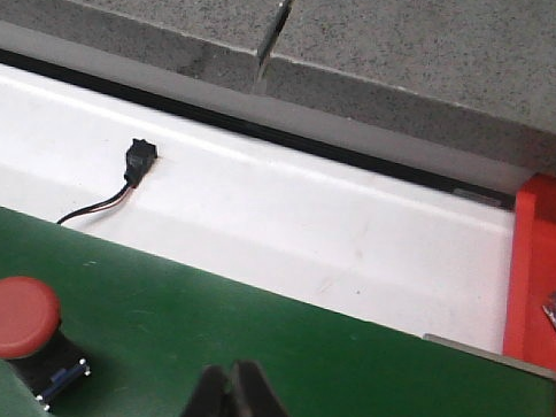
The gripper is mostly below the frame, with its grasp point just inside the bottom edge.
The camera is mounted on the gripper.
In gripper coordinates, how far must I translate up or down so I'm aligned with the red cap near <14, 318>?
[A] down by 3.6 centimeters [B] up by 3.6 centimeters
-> [A]
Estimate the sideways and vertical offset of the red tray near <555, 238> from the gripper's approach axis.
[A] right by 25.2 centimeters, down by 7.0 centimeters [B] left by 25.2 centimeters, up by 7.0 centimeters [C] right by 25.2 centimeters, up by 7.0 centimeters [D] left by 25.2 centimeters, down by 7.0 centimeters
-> [A]
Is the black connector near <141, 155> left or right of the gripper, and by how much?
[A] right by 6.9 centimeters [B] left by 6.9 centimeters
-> [B]
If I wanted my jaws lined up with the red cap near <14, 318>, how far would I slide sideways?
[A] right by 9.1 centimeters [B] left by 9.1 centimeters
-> [B]
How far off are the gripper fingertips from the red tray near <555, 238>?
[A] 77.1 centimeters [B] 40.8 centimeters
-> [B]
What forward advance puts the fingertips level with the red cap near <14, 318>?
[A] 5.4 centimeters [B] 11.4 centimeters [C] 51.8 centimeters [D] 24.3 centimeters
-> [B]
